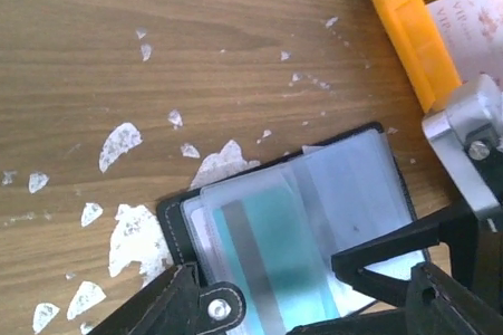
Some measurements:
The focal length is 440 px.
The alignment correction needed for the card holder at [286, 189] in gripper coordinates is 0.008 metres left and 0.059 metres down.
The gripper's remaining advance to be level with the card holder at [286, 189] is 0.134 metres.
